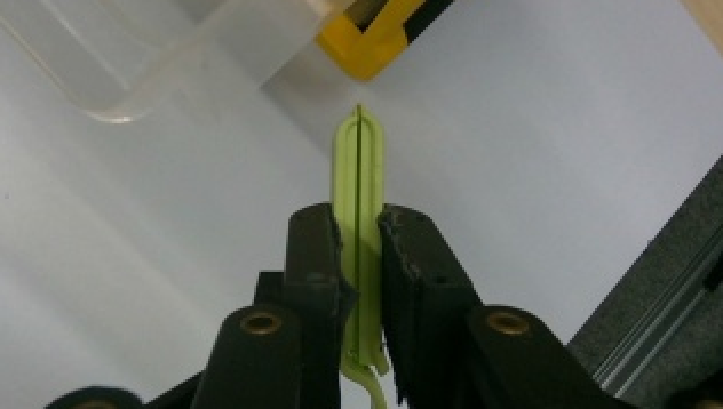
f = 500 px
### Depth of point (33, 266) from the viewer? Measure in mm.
~225 millimeters

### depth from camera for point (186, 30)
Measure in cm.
~24.8 centimeters

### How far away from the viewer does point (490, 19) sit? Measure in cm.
~29.3 centimeters

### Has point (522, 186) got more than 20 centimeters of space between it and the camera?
yes

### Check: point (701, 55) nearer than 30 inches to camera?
yes

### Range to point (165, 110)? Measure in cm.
~24.4 centimeters

